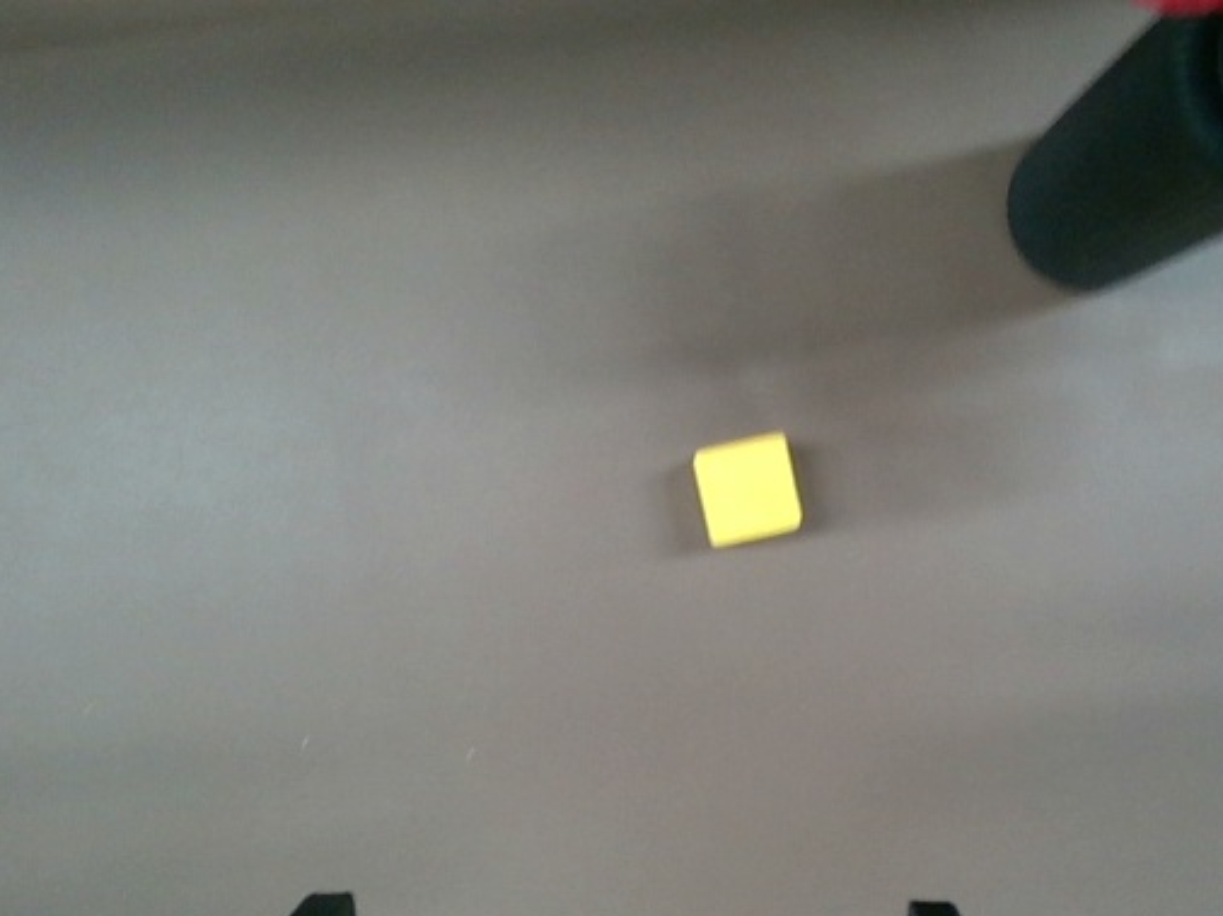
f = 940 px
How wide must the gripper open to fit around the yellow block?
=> 0.050 meters.
